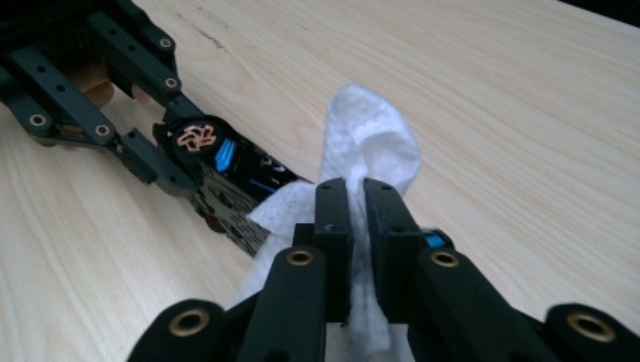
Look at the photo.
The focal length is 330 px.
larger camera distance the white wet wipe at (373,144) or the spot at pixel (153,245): the spot at pixel (153,245)
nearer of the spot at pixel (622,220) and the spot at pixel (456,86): the spot at pixel (622,220)
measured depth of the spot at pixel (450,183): 21 cm
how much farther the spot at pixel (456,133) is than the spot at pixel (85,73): 5 cm
